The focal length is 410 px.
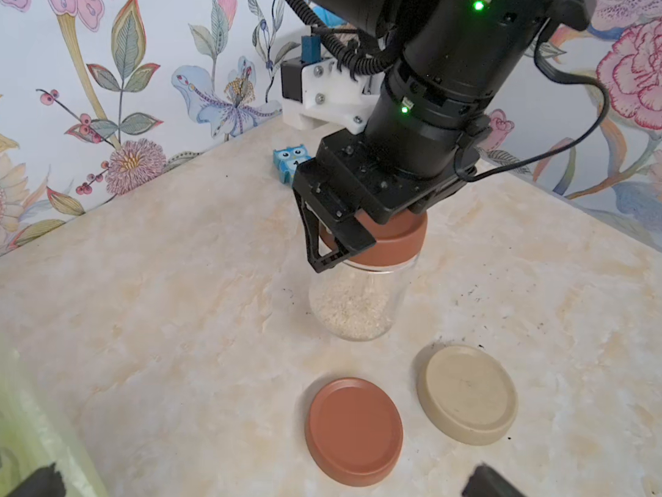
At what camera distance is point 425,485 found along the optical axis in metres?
0.353

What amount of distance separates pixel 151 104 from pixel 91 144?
3.58 inches

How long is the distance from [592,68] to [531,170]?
0.507 ft

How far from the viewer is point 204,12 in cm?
50.4

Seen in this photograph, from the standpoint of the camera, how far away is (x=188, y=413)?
1.178ft

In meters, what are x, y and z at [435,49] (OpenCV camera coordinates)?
(0.047, -0.087, 0.204)

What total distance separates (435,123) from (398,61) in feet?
0.123

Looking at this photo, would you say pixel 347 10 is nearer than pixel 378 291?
Yes

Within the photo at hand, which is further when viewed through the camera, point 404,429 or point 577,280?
point 577,280

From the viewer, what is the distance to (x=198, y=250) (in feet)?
1.586

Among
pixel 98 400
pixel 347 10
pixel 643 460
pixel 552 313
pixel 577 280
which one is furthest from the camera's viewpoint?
pixel 577 280

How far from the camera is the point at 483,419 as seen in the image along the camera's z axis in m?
0.379

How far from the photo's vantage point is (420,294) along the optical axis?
0.480m

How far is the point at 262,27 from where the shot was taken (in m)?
0.590

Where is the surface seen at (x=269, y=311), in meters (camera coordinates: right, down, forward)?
(-0.070, 0.064, 0.440)

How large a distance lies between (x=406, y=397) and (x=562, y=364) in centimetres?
16.5

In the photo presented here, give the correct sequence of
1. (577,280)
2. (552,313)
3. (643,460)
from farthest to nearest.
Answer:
(577,280)
(552,313)
(643,460)

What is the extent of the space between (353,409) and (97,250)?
0.344m

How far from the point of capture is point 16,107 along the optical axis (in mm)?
386

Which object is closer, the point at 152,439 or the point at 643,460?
the point at 152,439

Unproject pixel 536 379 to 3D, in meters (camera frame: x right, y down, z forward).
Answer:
(0.193, 0.119, 0.430)

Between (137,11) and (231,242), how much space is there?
0.873 feet

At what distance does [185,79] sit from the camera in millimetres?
528
